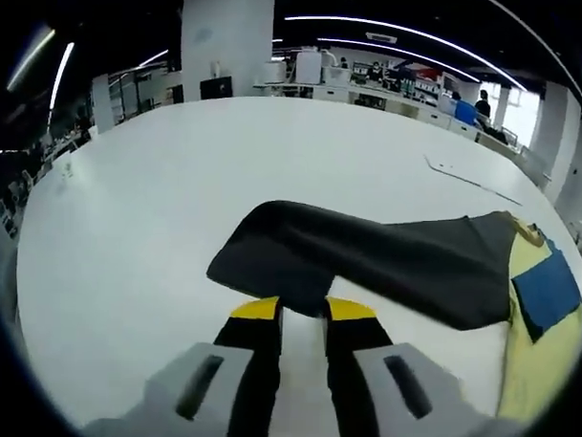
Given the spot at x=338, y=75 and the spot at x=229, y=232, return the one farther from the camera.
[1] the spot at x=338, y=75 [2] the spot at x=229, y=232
[1]

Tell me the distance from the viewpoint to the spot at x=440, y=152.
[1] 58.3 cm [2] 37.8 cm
[2]

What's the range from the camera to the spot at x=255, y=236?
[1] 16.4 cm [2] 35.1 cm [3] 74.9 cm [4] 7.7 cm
[1]

